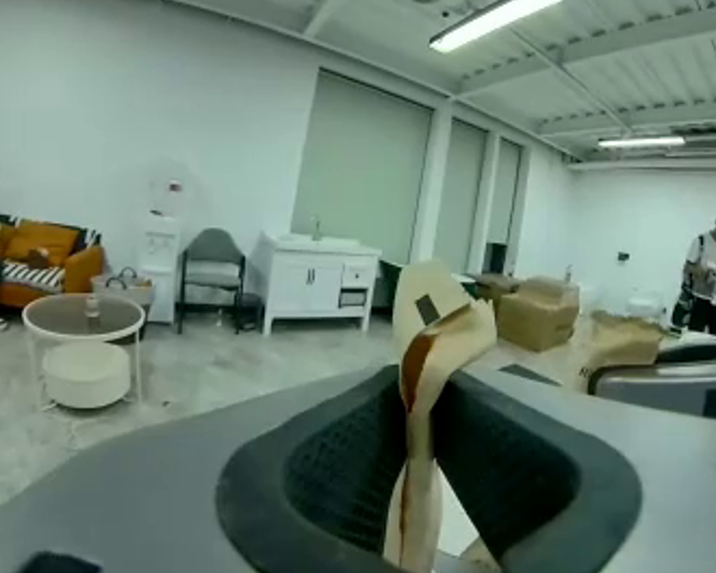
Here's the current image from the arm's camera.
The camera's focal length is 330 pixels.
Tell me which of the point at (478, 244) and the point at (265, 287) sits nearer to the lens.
Comparing how far the point at (478, 244) and the point at (265, 287) are from the camera, the nearer is the point at (265, 287).
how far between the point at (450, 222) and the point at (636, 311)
The straight-line distance between the point at (450, 222) and the point at (636, 311) is 3.29 m.
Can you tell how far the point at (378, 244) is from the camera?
The distance between the lens and the point at (378, 244) is 4.02 m.
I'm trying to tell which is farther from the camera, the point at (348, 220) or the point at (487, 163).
Between the point at (348, 220) and the point at (487, 163), the one lying at greater depth is the point at (487, 163).
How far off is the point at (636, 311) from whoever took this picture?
Relative to the camera, the point at (636, 311) sits at a depth of 4.03 m.
